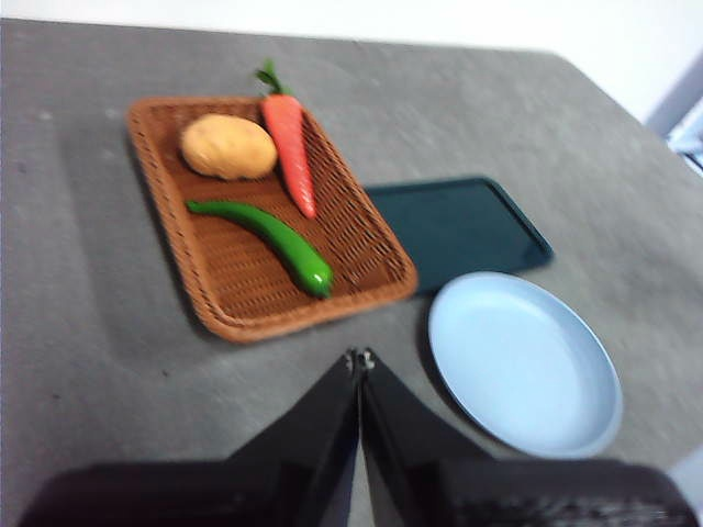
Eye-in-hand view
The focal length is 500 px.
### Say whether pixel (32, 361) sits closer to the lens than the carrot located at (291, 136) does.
Yes

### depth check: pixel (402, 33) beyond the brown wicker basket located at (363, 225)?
Yes

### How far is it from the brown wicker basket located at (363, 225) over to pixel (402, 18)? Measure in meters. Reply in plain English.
Straight-line distance, the brown wicker basket located at (363, 225) to pixel (402, 18): 0.54 meters.

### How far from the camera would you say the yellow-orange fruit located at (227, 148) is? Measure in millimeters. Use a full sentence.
The distance between the lens and the yellow-orange fruit located at (227, 148) is 480 millimeters.

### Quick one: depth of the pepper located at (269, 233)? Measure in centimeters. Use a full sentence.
The pepper located at (269, 233) has a depth from the camera of 46 centimeters.

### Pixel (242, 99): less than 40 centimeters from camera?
No

